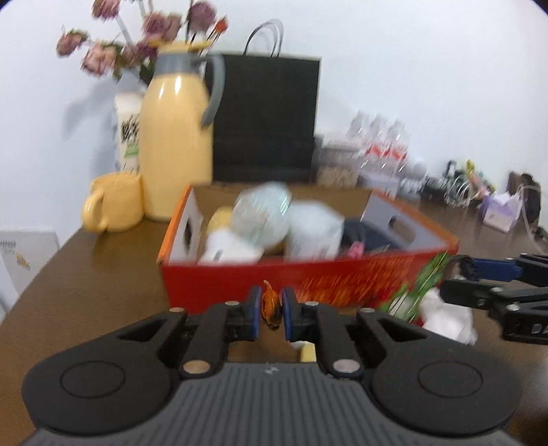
Prompt: Between the yellow thermos and the image centre, which has the smaller pixel x-coordinate, the object or the centre?
Response: the object

Prompt: Would a gripper nudging the yellow mug straight to the image's vertical midline push it left or right?
Response: right

Prompt: To fix the centring error on the yellow mug, should the camera be rotated right or left?
Response: left

Prompt: If someone accidentally deleted half the image and the yellow thermos vanished, which half went, right or left?
Response: left

